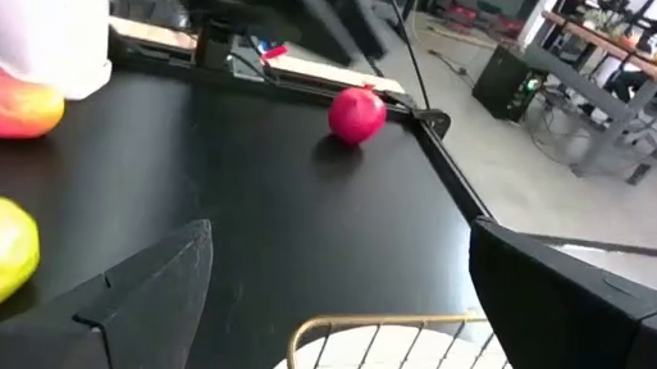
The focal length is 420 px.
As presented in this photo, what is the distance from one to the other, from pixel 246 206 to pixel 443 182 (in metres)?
0.319

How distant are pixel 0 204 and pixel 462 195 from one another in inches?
20.55

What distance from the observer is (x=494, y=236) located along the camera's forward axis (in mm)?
95

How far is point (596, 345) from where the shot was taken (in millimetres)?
68

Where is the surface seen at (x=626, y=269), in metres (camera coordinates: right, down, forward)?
(1.540, 0.439, 2.219)

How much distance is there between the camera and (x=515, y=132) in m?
3.254

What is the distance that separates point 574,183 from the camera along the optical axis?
9.387 ft

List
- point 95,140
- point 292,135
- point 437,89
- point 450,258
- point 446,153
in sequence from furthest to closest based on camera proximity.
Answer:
point 437,89
point 446,153
point 292,135
point 450,258
point 95,140

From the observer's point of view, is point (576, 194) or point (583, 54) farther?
point (583, 54)

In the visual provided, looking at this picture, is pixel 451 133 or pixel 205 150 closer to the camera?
pixel 205 150

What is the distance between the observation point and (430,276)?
0.455 meters

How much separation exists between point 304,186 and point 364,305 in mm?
168

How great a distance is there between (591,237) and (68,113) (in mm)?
2604

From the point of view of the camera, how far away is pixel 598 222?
253.9cm

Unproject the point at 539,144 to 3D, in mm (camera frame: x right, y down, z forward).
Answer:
(1615, -311, 3239)

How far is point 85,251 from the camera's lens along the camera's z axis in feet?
1.096

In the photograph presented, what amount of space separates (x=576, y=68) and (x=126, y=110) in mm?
3886

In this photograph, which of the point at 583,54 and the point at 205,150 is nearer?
the point at 205,150

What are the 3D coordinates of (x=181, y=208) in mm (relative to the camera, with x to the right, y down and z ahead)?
(-145, 23, 407)

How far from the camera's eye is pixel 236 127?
1.816 ft

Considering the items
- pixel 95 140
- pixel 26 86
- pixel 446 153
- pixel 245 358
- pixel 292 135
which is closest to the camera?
pixel 245 358

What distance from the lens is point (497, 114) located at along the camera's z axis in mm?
3389

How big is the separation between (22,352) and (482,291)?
90 mm
